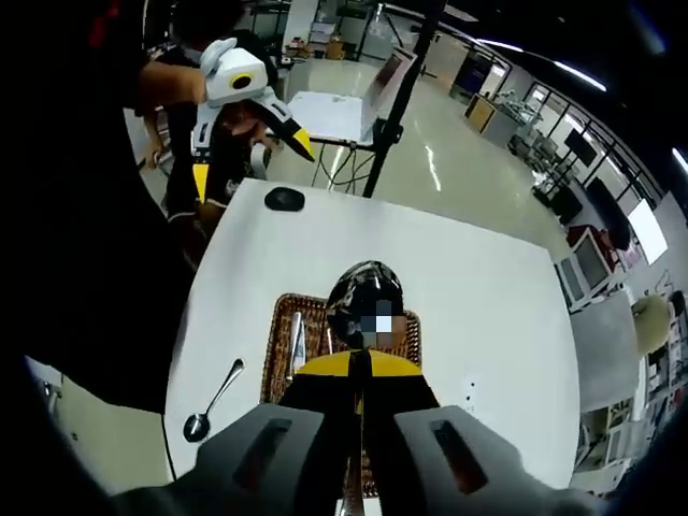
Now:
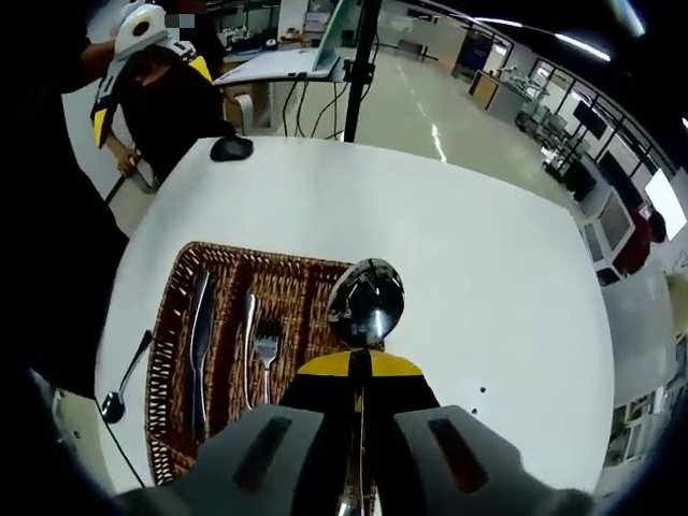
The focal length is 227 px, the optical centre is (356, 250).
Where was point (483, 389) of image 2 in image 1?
[472, 384]
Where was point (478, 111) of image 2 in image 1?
[473, 134]
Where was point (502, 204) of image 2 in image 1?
[491, 253]
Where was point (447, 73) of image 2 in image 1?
[445, 92]
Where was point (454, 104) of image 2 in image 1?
[450, 127]
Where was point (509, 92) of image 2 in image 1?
[504, 117]
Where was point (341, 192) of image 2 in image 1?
[380, 250]
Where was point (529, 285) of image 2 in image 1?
[506, 316]
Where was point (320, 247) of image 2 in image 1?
hidden
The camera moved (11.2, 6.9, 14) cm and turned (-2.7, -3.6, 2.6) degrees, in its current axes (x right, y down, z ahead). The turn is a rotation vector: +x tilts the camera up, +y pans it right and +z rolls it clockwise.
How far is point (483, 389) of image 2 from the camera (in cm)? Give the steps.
Match in image 1: (472, 384)
Lens distortion: too large to triangulate
Depth: about 23.1 cm
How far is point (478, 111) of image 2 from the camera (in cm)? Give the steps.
Match in image 1: (473, 134)
Lens distortion: too large to triangulate
Depth: about 339.8 cm
